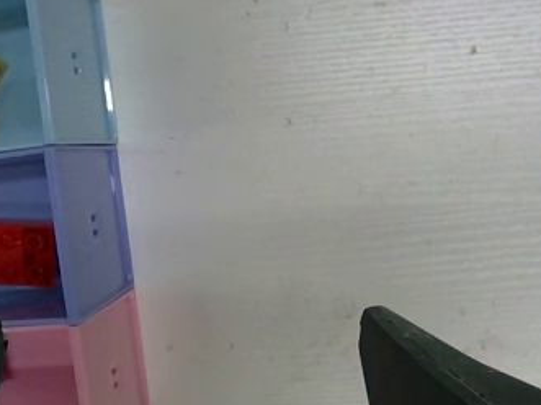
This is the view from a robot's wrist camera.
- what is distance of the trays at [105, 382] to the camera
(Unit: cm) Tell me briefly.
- I'd estimate 27.9cm.
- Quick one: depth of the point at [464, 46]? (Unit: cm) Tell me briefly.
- It's roughly 30.2cm from the lens.
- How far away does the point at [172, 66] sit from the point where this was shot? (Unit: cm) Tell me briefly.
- 31.8cm.
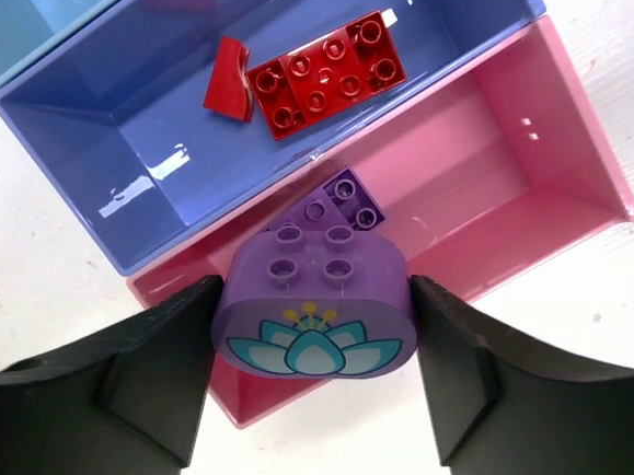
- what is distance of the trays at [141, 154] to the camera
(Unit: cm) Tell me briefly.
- I'd estimate 21.3cm.
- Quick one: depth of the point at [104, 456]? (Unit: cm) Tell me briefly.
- It's roughly 7.8cm from the lens.
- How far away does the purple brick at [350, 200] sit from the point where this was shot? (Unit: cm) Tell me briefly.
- 19.7cm.
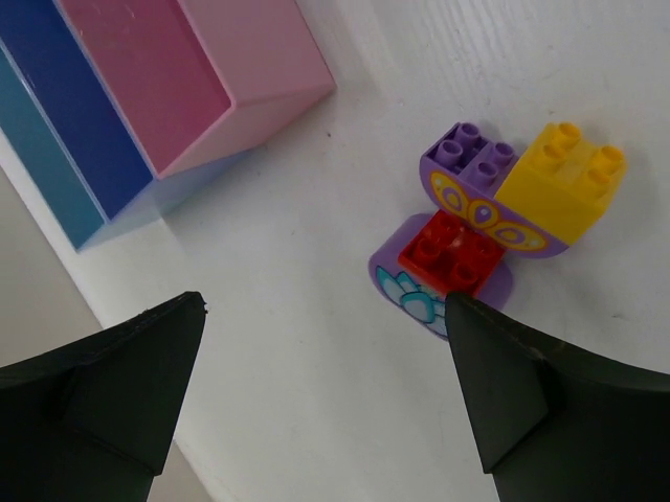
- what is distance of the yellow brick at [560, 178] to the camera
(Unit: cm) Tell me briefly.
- I'd estimate 13.5cm.
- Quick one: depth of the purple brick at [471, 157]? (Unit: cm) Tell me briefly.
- It's roughly 16.7cm from the lens.
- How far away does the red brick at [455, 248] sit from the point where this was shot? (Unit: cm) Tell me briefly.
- 16.0cm.
